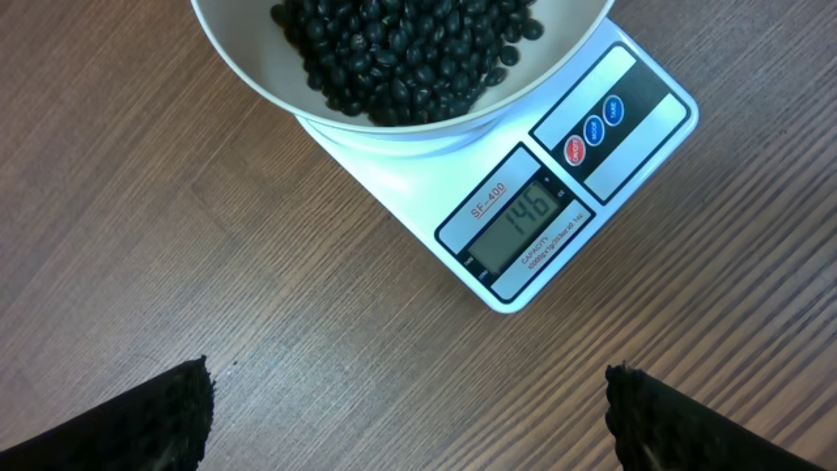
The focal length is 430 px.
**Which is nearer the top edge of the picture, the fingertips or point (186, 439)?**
the fingertips

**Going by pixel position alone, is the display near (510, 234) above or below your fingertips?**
above

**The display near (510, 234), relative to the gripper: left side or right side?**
right

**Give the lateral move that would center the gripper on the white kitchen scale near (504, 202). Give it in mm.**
44 millimeters to the right

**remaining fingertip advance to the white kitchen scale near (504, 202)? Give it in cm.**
13.7 centimeters

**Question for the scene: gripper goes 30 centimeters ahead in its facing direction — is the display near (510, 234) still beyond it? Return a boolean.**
false

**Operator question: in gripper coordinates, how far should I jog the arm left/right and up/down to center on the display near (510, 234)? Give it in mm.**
48 millimeters to the right / 25 millimeters down

